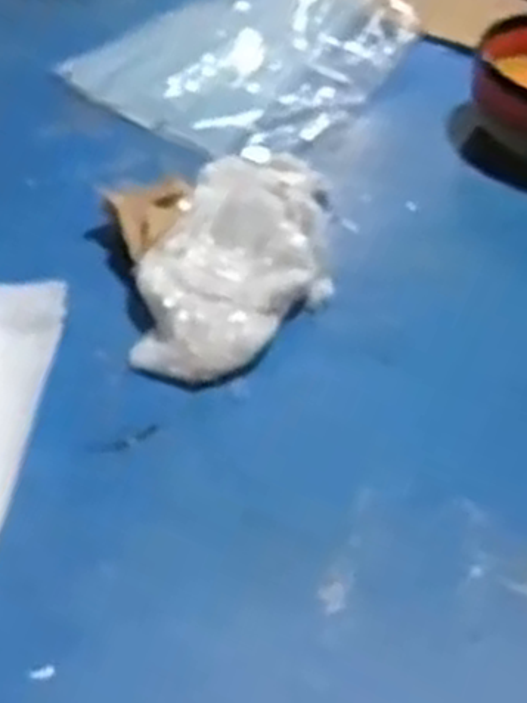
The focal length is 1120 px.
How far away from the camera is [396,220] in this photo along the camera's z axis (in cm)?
80.7

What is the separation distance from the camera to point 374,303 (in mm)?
743

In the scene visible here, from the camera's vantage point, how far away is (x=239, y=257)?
0.716 meters

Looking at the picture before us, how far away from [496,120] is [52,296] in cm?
43.0

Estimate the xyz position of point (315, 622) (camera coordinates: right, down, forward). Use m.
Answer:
(0.024, 0.131, 0.558)

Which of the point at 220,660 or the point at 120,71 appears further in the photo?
the point at 120,71

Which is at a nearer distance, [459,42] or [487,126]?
[487,126]

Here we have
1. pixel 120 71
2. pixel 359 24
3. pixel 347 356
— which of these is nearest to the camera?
pixel 347 356

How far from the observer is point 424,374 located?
2.301ft

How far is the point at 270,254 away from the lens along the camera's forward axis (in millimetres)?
716

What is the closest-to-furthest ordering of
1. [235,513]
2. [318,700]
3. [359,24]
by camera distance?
1. [318,700]
2. [235,513]
3. [359,24]

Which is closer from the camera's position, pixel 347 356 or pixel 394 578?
pixel 394 578

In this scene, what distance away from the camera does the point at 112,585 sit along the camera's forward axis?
1.799ft

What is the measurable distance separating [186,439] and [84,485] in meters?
0.072

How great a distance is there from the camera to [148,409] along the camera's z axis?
64.6 cm

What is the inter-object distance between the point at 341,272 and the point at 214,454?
187 millimetres

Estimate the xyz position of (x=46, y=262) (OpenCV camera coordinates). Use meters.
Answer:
(-0.144, -0.059, 0.730)

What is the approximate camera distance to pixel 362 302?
741mm

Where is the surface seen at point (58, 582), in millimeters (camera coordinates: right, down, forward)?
(-99, 112, 540)

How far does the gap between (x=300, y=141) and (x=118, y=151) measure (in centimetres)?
13.8

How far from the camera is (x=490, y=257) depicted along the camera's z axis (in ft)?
2.606

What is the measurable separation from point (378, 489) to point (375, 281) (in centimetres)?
18.2

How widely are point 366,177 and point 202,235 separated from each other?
171 mm
